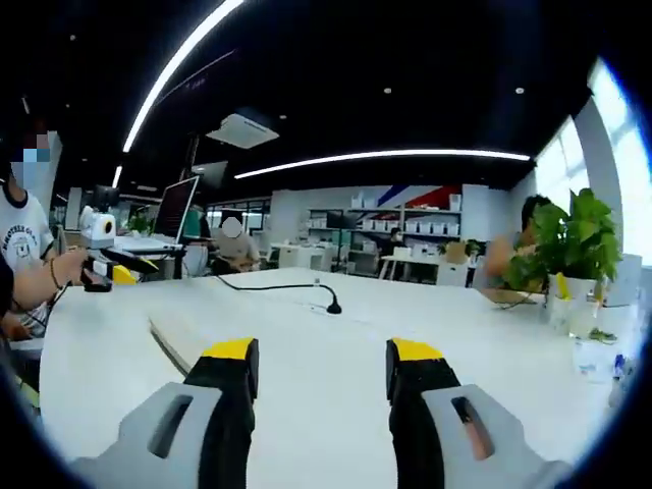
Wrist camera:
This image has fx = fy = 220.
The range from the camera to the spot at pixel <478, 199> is 382.7 centimetres.
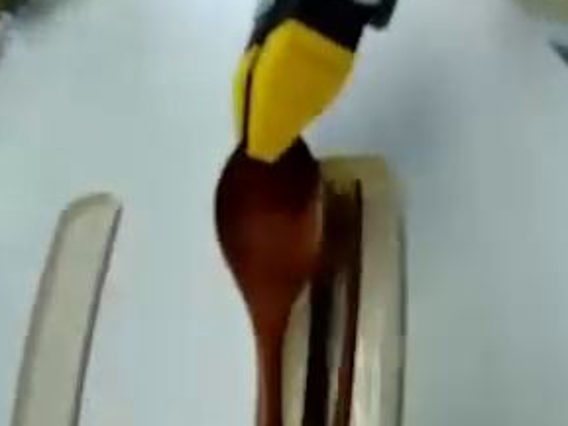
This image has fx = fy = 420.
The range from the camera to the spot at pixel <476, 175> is 20.3 centimetres.
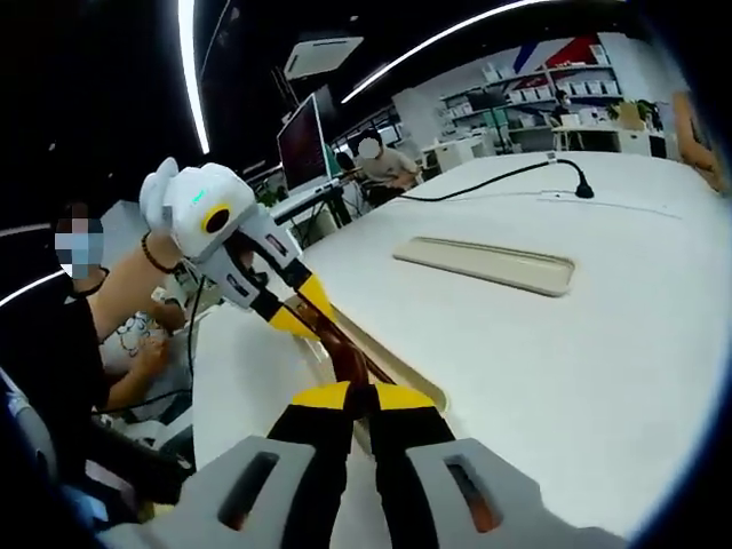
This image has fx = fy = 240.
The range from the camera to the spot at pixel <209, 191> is 13.7 centimetres.
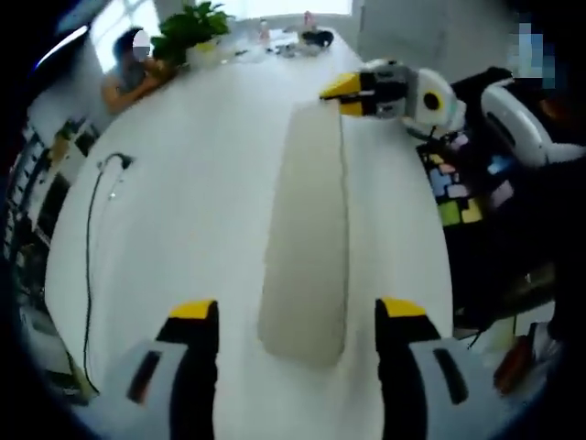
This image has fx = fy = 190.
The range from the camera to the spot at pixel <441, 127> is 17.5 centimetres.
